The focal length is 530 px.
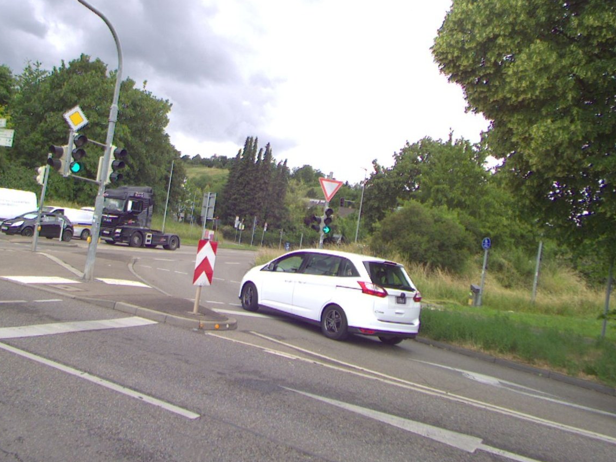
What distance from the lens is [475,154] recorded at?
36629 mm

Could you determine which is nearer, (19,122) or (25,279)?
(25,279)

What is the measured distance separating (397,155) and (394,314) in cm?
3997

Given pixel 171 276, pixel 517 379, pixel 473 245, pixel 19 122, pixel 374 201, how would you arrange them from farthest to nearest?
pixel 19 122 → pixel 374 201 → pixel 473 245 → pixel 171 276 → pixel 517 379

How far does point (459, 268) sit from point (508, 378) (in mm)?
18827

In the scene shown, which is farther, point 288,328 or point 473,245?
point 473,245

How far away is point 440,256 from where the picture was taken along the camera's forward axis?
27.4 meters

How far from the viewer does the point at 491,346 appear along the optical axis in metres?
11.6

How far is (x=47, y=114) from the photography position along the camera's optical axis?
174ft

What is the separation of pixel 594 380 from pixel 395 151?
39.7 metres

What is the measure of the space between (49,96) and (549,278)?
164 feet

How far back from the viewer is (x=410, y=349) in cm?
1077

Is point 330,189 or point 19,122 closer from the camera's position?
point 330,189

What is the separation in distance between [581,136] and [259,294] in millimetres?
6820

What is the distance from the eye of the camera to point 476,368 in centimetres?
986

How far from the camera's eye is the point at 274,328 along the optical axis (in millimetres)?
9851

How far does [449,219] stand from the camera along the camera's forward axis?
28.1 metres

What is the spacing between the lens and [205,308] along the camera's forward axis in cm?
986

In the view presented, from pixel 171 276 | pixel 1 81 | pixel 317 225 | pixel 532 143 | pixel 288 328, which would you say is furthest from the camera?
pixel 317 225

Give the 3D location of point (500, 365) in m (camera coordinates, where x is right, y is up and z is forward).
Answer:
(3.68, -2.51, 10.95)

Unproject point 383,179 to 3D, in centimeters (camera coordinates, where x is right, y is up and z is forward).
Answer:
(611, 407, 4542)

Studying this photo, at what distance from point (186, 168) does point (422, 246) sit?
5078cm

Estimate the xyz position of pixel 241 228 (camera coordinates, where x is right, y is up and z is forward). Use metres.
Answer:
(-9.23, 0.27, 72.20)
